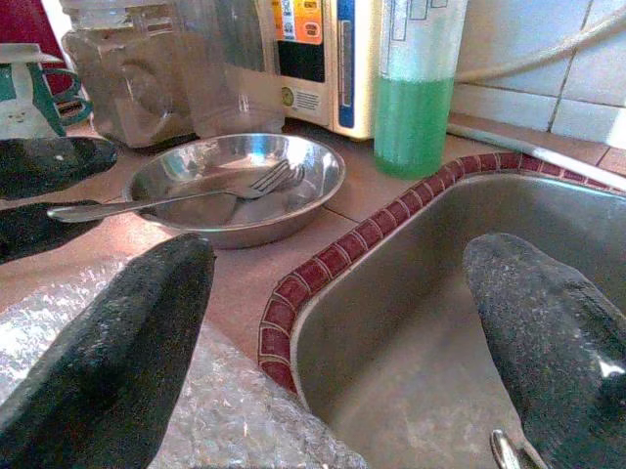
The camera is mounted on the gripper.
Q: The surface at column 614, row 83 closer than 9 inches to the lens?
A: no
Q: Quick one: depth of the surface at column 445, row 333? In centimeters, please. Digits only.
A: 37.9
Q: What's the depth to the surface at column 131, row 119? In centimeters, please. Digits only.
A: 37.3
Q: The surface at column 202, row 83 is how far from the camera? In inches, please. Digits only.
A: 14.9
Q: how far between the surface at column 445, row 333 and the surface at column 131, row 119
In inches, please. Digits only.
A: 14.4
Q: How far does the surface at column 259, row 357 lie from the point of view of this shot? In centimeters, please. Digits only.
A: 19.0
